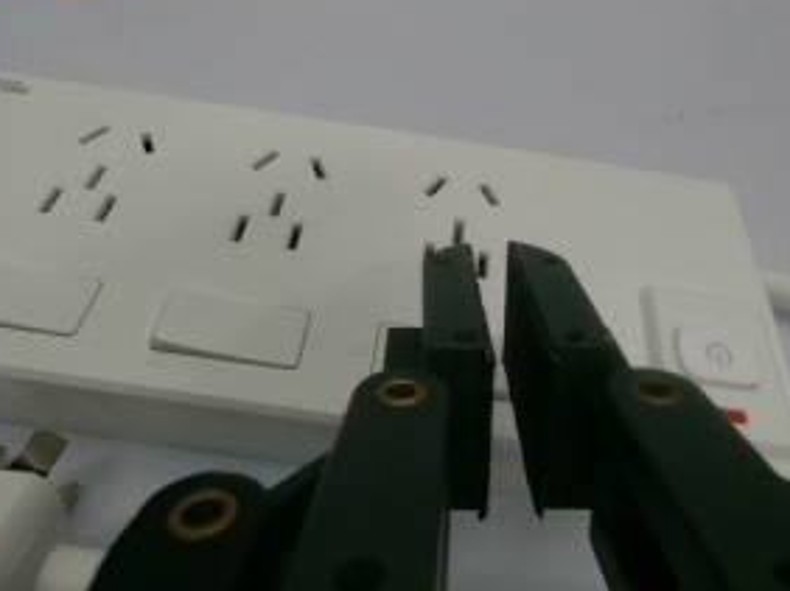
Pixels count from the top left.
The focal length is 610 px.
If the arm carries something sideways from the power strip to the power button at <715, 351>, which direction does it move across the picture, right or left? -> Right.
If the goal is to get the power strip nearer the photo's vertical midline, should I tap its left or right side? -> Left.
